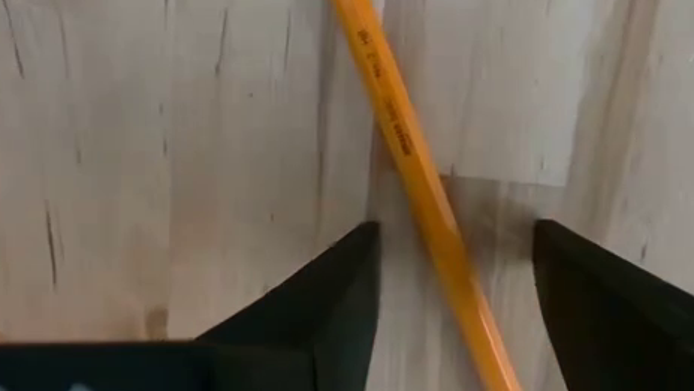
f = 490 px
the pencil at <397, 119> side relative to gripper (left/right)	Left.
